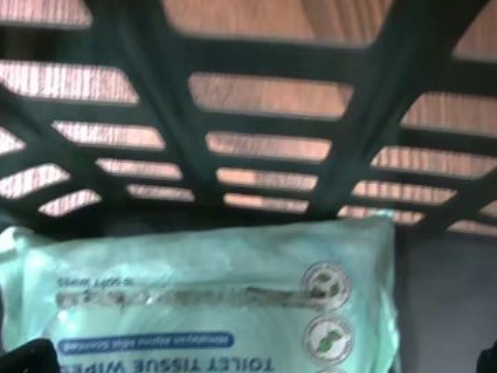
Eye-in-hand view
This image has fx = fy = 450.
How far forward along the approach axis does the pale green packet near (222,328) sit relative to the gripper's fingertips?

Approx. 2.7 cm

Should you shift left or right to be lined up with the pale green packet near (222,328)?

Left

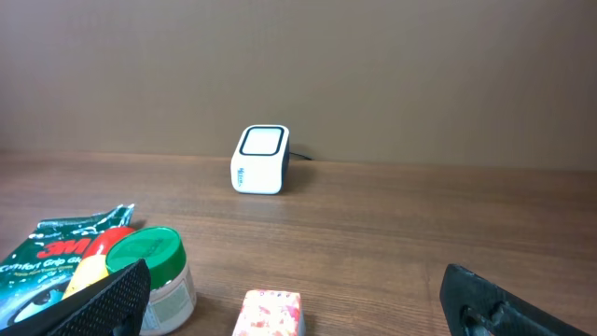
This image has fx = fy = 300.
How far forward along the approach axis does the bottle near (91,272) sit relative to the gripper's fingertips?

Approx. 14.6 cm

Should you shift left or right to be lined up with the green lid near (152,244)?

Left

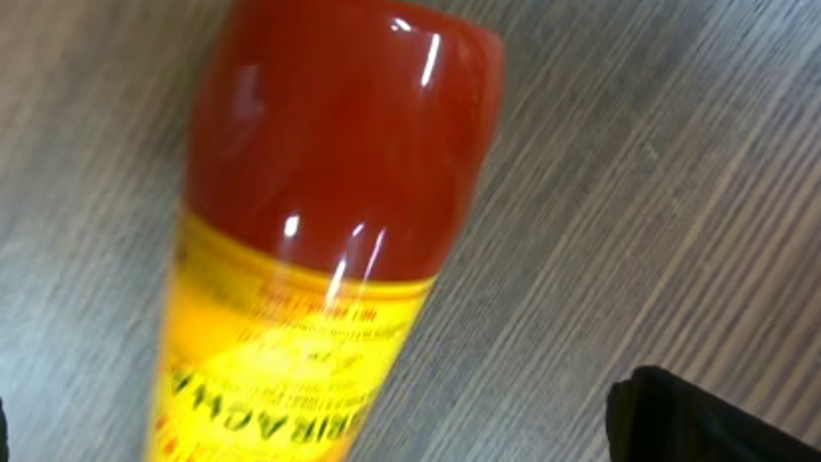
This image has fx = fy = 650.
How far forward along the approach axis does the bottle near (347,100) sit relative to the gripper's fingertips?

Approx. 4.0 cm

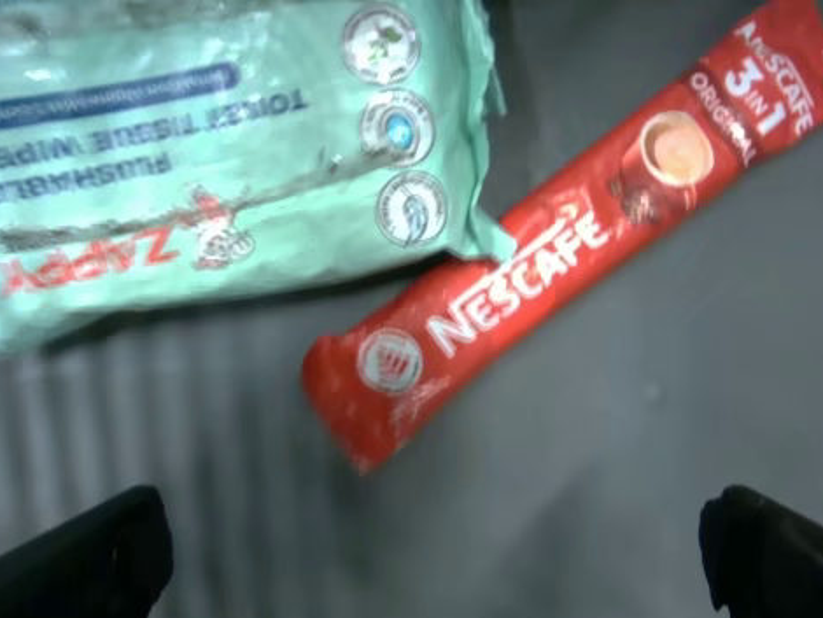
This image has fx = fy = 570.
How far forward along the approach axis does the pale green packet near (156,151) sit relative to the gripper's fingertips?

Approx. 3.8 cm

